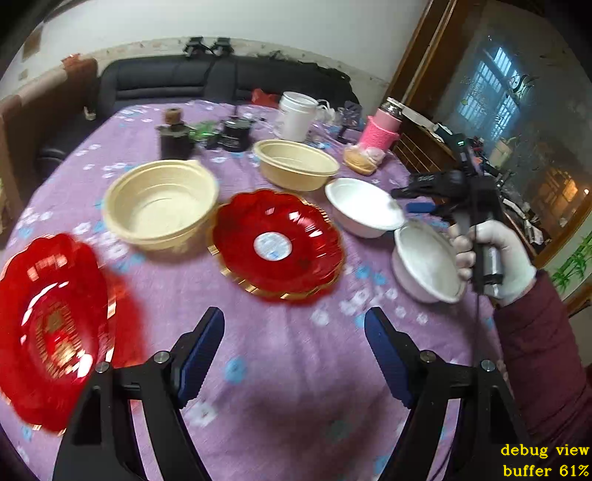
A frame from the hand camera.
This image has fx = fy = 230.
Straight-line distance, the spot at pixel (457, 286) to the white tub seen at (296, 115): 45.7 cm.
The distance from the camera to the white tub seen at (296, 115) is 43.8 cm.
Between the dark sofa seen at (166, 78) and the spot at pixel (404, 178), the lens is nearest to the spot at pixel (404, 178).
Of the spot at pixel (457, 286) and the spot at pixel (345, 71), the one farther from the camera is the spot at pixel (345, 71).
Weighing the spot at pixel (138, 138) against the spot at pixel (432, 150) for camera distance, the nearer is the spot at pixel (138, 138).
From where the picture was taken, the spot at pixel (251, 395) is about 16.9 cm away.
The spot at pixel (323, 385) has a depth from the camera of 19.2 cm.
